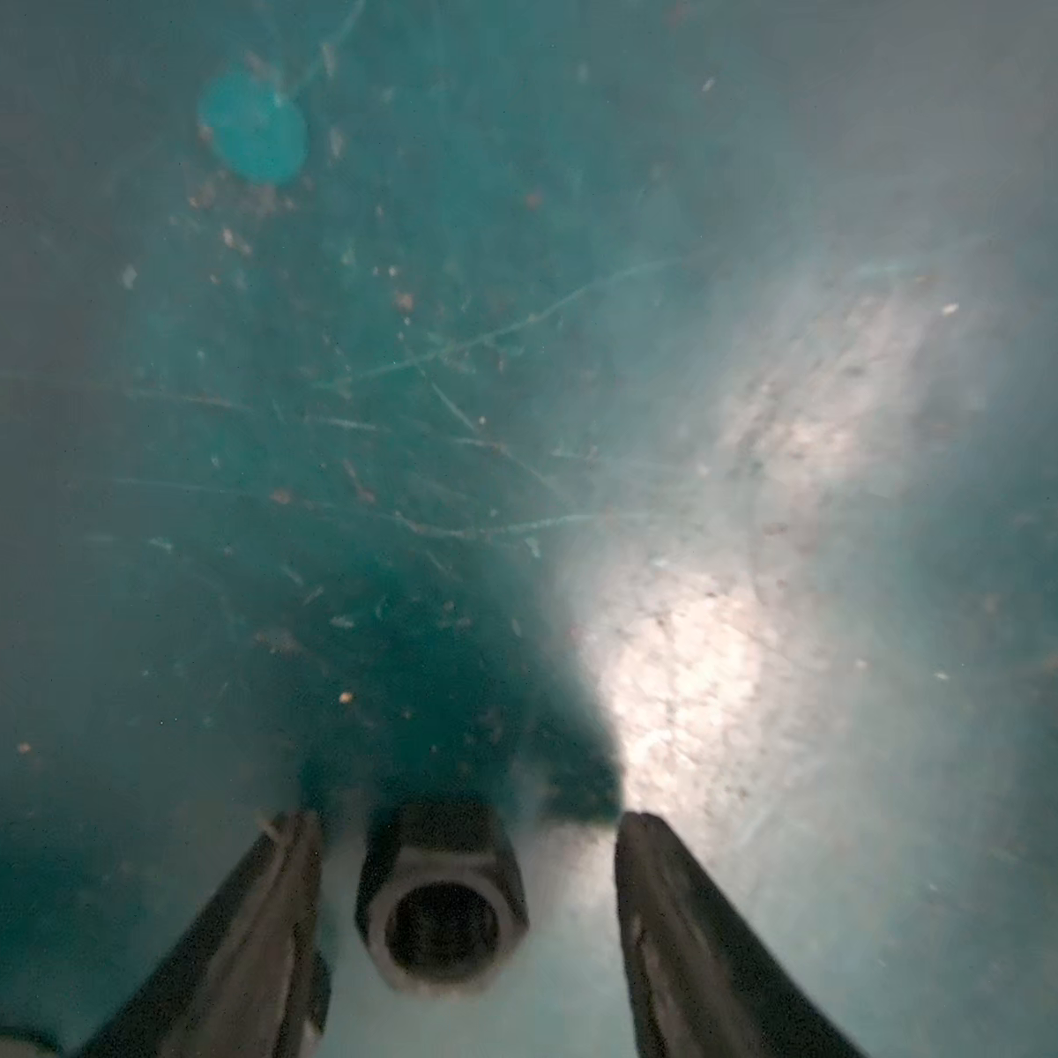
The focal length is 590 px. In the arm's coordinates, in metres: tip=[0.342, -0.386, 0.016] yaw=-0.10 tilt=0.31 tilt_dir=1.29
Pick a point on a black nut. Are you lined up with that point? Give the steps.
Black nut: at (440, 901)
Spot straight below the gripper: (470, 848)
Gap right in the picture ≈ -0.005 m
Gap up in the picture ≈ -0.009 m
Picture right, in the arm's axes = (cos(yaw), sin(yaw)) = (cos(-0.10), sin(-0.10)) = (0.995, -0.100)
Picture up, in the arm's axes = (-sin(yaw), cos(yaw)) = (0.100, 0.995)
Move = gap right × picture right + gap up × picture up = -0.005 × (0.995, -0.100) + (-0.009) × (0.100, 0.995) = (-0.006, -0.008) m
Goal = tip + move = (0.342, -0.386) + (-0.006, -0.008) = (0.336, -0.394) m
Length of the move = √((-0.006)² + (-0.008)²) = 0.010 m
Lined up (within 0.02 m)? 0.010 < 0.02, so yes
